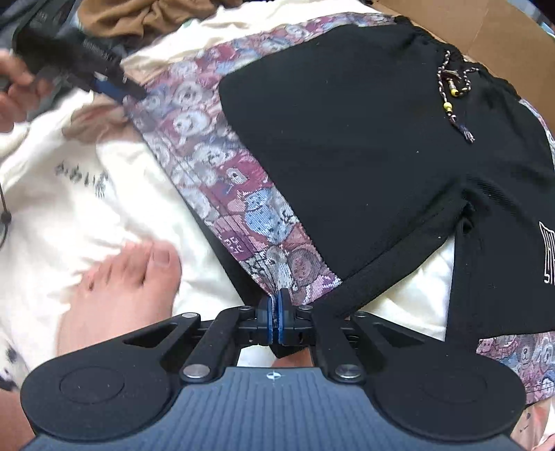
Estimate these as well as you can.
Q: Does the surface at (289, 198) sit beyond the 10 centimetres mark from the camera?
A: yes
